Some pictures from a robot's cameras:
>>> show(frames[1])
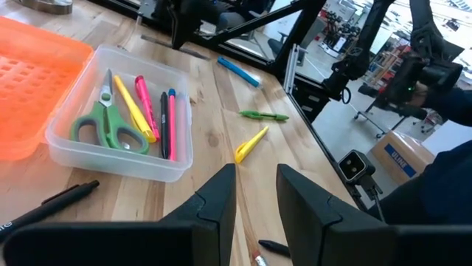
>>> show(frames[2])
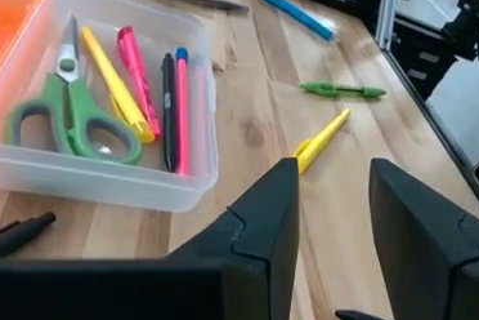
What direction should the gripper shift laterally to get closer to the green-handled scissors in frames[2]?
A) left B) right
A)
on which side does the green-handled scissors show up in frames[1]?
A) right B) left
B)
